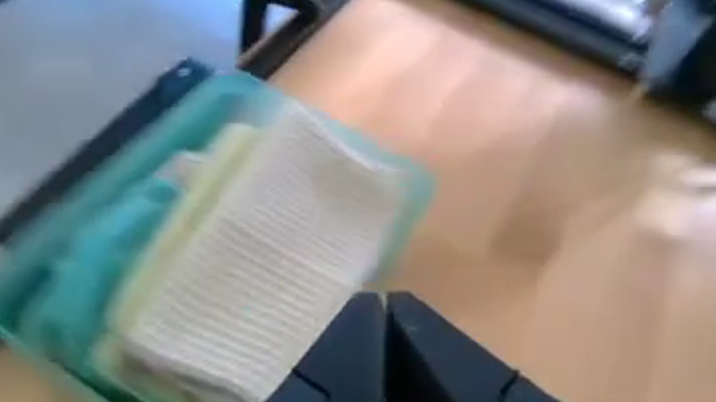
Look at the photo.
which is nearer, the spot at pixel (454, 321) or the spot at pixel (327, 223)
the spot at pixel (327, 223)
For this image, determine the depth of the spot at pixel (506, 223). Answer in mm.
532 mm
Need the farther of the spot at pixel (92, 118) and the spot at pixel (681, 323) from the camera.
the spot at pixel (92, 118)
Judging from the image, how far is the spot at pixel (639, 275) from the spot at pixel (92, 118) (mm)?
1429 mm
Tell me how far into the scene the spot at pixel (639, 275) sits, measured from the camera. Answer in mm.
525 mm
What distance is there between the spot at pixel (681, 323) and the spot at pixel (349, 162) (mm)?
291 mm
